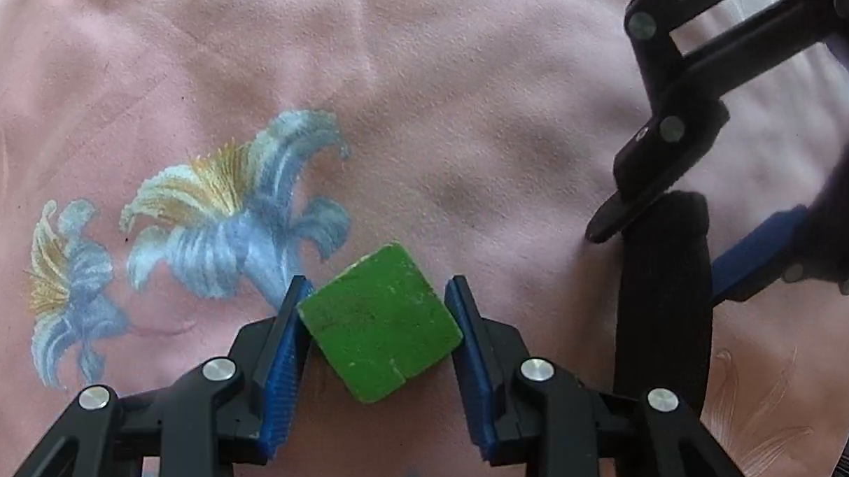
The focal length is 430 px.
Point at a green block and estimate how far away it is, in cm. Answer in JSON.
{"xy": [379, 324], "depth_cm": 9.3}
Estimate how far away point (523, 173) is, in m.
0.133
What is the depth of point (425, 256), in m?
0.123
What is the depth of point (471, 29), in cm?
14.1
